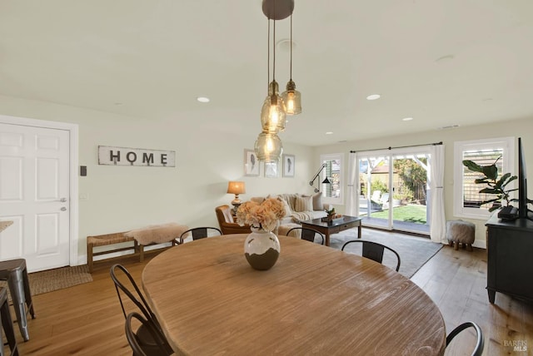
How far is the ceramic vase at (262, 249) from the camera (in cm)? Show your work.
Opposite edges: (261, 229), (261, 270)
Actual span ≈ 26.4 cm
Apparent span = 270 - 229 = 41 px
Focal length ≈ 220 px
Distance = focal length × actual span / apparent span = 220 × 26.4 / 41 = 141.7 cm
